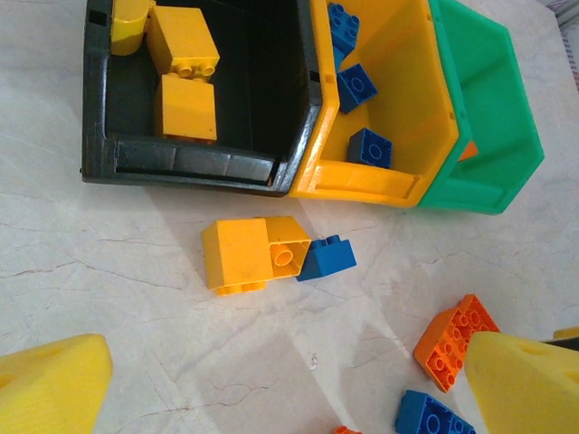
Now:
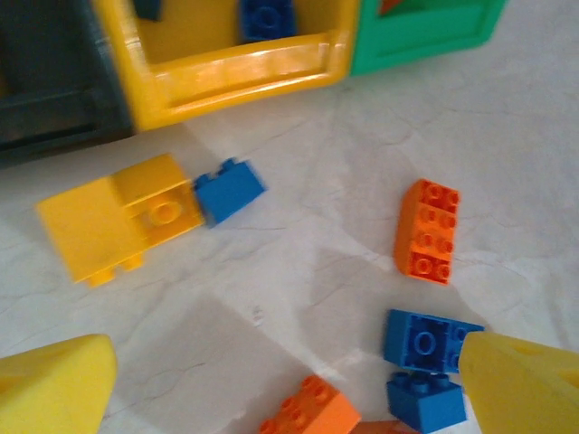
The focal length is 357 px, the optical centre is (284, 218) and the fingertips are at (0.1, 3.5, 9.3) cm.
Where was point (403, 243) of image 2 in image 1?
[428, 341]
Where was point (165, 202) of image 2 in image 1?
[288, 250]
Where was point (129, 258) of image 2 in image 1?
[259, 281]
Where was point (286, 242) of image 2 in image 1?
[345, 310]
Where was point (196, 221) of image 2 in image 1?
[297, 272]
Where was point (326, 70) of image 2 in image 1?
[406, 197]
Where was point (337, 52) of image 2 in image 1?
[417, 189]
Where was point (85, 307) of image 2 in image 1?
[199, 310]
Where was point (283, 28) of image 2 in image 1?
[383, 161]
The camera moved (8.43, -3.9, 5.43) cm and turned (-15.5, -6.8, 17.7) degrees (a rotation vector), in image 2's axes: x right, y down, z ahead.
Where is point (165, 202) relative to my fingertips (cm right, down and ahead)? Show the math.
Match in image 1: (288, 250)
Lens distortion: small
Corrected for the turn = (288, 250) rotated by (15.5, 6.8, -17.7) degrees = (325, 144)
Disparity in x = 325 − 165 = 160 px
Pixels from centre = 325 − 284 = 41 px
Depth = (focal length × move right − pixels from centre × move ahead) / disparity = (357 × 8.43 − 41 × 5.43) / 160 = (3009.51 − 222.63) / 160 = 2786.88 / 160 = 17.4 cm
Right of the camera = (x − centre x) × depth / focal length = (165 − 284) × 17.4 / 357 = -5.8 cm
Down from the camera = (y − centre y) × depth / focal length = (202 − 218) × 17.4 / 357 = -0.8 cm
From the fingertips = (right, down, depth) − fingertips = (-5.8, -0.8, 17.4) − (0.1, 3.5, 9.3) = (-5.9, -4.3, 8.1) cm
Between the fingers? no
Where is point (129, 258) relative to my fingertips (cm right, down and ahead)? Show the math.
Match in image 1: (259, 281)
Lens distortion: small
Corrected for the turn = (259, 281) rotated by (15.5, 6.8, -17.7) degrees = (306, 183)
Disparity in x = 306 − 129 = 177 px
Pixels from centre = 306 − 284 = 22 px
Depth = (focal length × move right − pixels from centre × move ahead) / disparity = (357 × 8.43 − 22 × 5.43) / 177 = (3009.51 − 119.46) / 177 = 2890.05 / 177 = 16.3 cm
Right of the camera = (x − centre x) × depth / focal length = (129 − 284) × 16.3 / 357 = -7.1 cm
Down from the camera = (y − centre y) × depth / focal length = (258 − 218) × 16.3 / 357 = 1.8 cm
From the fingertips = (right, down, depth) − fingertips = (-7.1, 1.8, 16.3) − (0.1, 3.5, 9.3) = (-7.2, -1.7, 7.0) cm
Between the fingers? no
